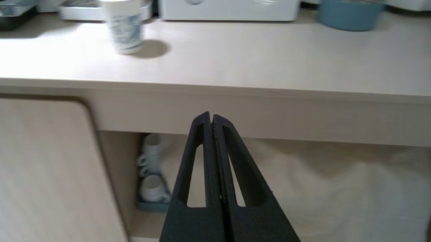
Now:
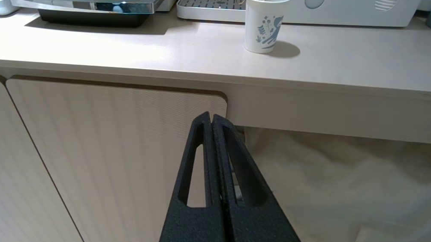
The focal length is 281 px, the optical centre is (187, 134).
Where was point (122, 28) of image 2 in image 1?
out of view
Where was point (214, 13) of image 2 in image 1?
[96, 13]
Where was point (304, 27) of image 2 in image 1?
[190, 24]
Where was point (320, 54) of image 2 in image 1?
[189, 53]
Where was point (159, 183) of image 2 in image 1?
[54, 192]
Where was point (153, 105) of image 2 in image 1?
[13, 113]
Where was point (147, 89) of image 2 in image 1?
[1, 97]
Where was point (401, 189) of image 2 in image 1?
[309, 184]
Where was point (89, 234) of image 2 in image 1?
out of view
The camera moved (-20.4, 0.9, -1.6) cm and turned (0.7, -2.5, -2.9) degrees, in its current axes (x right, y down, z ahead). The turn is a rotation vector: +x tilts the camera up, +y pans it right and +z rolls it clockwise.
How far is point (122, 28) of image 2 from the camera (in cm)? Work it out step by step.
Match in image 1: out of view, so can't triangulate
Depth ≈ 57.7 cm
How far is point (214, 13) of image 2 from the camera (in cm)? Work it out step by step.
Match in image 1: (96, 13)
Lens distortion: small
With the camera's turn undone = (96, 13) rotated by (-0.7, 2.5, 2.9) degrees = (116, 14)
Shift in x = 116 - 214 = -98 px
Pixels from centre = 116 - 187 = -71 px
Depth = (focal length * move right - pixels from centre * move ahead) / shift = (281 * (-20.4) - (-71) * (-1.6)) / (-98) = (-5732.4 - 113.6) / (-98) = -5846 / (-98) = 59.7 cm
